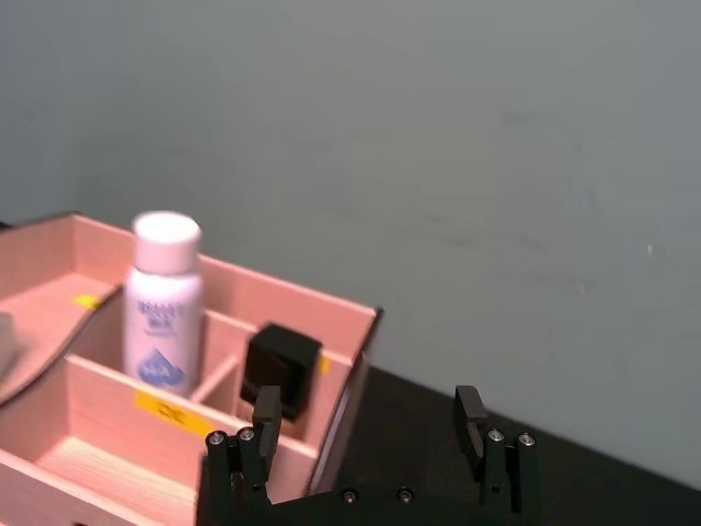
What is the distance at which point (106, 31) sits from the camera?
483 millimetres

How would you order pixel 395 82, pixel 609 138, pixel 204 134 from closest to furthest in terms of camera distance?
1. pixel 609 138
2. pixel 395 82
3. pixel 204 134

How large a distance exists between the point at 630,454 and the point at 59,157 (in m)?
0.76

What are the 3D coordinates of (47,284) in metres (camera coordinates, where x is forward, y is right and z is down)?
(0.355, -0.249, 0.017)

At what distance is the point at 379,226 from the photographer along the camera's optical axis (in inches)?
17.67

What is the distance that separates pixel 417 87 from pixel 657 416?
39.3 centimetres

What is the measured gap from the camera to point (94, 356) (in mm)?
272

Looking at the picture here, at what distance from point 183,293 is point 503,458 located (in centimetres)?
18.8

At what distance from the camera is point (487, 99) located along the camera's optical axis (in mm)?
380

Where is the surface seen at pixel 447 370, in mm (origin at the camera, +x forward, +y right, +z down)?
(474, 109, 118)

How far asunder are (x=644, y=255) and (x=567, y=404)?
16.9cm

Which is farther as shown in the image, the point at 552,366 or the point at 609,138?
the point at 552,366

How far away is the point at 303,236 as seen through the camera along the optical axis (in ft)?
1.58

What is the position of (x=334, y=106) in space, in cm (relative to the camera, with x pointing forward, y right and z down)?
(42.6, -1.3, -15.5)

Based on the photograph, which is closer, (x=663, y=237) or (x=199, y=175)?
(x=663, y=237)

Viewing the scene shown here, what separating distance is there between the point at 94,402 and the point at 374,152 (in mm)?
313

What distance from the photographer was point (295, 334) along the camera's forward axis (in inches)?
9.68

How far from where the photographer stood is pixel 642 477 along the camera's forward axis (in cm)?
40.3

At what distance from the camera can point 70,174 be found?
565 millimetres

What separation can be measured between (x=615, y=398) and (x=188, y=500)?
0.40m

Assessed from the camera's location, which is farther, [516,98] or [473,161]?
[473,161]

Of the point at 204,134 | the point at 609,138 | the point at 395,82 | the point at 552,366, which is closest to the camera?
the point at 609,138

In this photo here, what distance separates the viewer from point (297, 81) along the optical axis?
0.43 m
